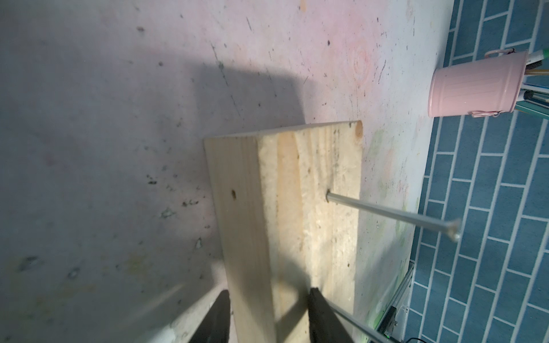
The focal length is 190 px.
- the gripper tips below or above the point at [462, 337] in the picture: Above
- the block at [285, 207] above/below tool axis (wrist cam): Up by 0.046 m
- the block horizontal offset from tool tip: Right by 0.006 m
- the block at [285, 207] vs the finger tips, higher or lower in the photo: Higher
